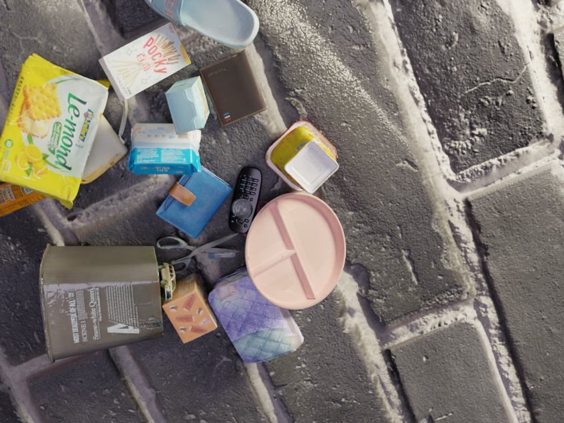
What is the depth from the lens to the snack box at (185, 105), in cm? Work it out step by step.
Opposite edges: (182, 80), (195, 130)
True size across the line of sight ≈ 9.4 cm
Size in pixels = √((195 - 182)² + (130 - 80)²) = 52 px
Focal length ≈ 620 px
Distance = focal length × true size / size in pixels = 620 × 9.4 / 52 = 112.1 cm
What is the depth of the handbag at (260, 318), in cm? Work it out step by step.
Opposite edges: (229, 275), (278, 357)
True size across the line of sight ≈ 19.6 cm
Size in pixels = √((278 - 229)² + (357 - 275)²) = 96 px
Distance = focal length × true size / size in pixels = 620 × 19.6 / 96 = 126.6 cm
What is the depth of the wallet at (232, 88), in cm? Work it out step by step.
Opposite edges: (221, 60), (244, 118)
True size across the line of sight ≈ 11.9 cm
Size in pixels = √((244 - 221)² + (118 - 60)²) = 62 px
Distance = focal length × true size / size in pixels = 620 × 11.9 / 62 = 119.0 cm
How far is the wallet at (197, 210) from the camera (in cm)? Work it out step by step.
Opposite edges: (215, 174), (174, 226)
True size across the line of sight ≈ 13.2 cm
Size in pixels = √((215 - 174)² + (226 - 174)²) = 66 px
Distance = focal length × true size / size in pixels = 620 × 13.2 / 66 = 124.0 cm
